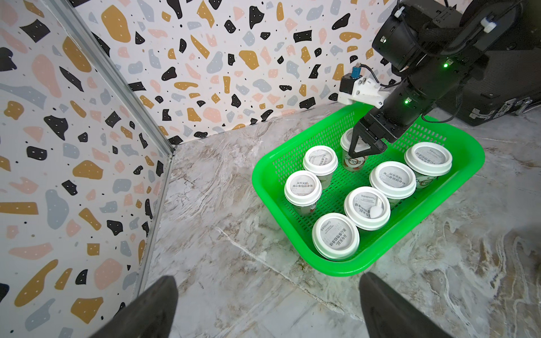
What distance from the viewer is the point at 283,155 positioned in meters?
0.422

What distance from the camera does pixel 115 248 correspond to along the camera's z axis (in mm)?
424

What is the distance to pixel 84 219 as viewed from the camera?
1.231ft

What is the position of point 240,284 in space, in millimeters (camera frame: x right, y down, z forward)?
(-51, 191, 356)

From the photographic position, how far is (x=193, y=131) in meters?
0.677

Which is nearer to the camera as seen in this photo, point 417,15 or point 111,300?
point 417,15

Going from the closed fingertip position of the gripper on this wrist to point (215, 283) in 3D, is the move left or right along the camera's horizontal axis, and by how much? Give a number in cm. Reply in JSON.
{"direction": "left", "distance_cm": 9.9}

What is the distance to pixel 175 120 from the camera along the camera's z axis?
64.0 cm

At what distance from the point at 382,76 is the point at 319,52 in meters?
0.258

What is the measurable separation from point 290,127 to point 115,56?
49.9 centimetres

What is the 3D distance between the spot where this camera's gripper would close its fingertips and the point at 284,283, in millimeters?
281

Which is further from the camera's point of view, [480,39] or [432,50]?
[432,50]

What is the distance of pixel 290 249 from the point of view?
376mm

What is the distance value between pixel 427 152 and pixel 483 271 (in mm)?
198

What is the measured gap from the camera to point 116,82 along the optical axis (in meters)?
0.508

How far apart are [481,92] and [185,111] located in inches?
31.33

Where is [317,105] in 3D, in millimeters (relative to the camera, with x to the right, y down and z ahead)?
(169, -224, 645)

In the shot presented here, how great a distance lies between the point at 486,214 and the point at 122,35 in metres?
0.857

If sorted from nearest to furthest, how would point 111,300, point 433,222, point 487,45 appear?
1. point 487,45
2. point 433,222
3. point 111,300

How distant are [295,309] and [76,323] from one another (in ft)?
1.229

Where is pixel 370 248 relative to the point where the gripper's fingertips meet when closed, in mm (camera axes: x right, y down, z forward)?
(143, 45, 169)

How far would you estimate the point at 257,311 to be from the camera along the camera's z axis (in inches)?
12.79

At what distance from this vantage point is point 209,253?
1.322ft

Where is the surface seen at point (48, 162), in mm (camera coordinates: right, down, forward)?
(-391, -24, 339)

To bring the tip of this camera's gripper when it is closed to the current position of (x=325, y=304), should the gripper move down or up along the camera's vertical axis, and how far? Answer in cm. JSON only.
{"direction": "down", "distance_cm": 14.8}

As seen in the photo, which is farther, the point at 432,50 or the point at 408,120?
the point at 408,120

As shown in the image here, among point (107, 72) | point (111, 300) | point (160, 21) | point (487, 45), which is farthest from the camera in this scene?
point (107, 72)
